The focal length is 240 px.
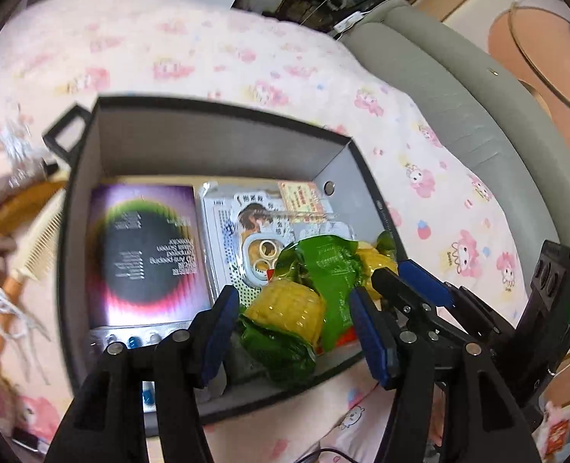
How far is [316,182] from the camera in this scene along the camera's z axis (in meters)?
0.35

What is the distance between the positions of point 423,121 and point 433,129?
13.1cm

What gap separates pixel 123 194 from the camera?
0.569 feet

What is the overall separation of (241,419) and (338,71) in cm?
71.1

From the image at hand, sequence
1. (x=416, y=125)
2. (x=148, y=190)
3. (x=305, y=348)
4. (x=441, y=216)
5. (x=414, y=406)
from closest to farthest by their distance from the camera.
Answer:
(x=414, y=406), (x=305, y=348), (x=148, y=190), (x=441, y=216), (x=416, y=125)

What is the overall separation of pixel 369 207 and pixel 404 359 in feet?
0.73

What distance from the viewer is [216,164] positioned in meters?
0.25

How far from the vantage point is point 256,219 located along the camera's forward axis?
23.4cm

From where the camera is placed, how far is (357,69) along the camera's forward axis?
619mm

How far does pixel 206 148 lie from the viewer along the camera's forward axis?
0.750 ft

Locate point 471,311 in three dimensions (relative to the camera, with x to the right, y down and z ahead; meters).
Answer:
(0.148, 0.064, 0.136)

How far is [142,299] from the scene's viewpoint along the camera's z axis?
151 mm

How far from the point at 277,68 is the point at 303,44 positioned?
0.30 m

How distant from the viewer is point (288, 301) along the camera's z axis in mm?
150

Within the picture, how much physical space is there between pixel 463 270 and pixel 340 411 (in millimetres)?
290

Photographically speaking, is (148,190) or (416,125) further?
(416,125)

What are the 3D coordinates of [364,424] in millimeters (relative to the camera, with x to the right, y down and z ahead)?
(95, 236, 204)

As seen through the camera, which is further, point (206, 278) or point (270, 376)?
point (206, 278)

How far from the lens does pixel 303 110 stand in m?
0.40

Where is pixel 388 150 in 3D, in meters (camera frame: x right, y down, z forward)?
(0.201, -0.157, 0.408)

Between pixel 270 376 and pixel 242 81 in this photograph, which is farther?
pixel 242 81

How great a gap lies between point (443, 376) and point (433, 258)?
0.31 meters

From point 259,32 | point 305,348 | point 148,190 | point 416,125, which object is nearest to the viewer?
point 305,348
